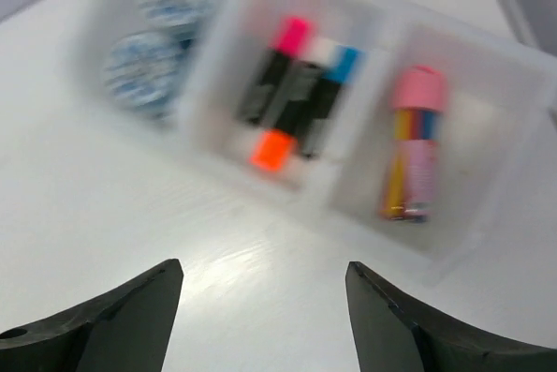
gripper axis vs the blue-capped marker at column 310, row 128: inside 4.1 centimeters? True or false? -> false
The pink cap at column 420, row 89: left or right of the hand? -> Right, I think.
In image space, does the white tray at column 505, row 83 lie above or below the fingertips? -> The white tray at column 505, row 83 appears above the fingertips in the picture.
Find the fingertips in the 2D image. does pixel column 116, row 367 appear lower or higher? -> In the 2D image, pixel column 116, row 367 appears lower than the fingertips.
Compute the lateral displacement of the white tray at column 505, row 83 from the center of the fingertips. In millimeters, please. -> 179 millimeters to the right.
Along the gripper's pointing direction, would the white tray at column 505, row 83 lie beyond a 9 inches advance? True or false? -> false
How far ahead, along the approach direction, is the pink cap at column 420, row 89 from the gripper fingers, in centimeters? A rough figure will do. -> Approximately 19 centimeters.
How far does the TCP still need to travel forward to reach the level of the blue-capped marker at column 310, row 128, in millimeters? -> About 200 millimeters along the axis.
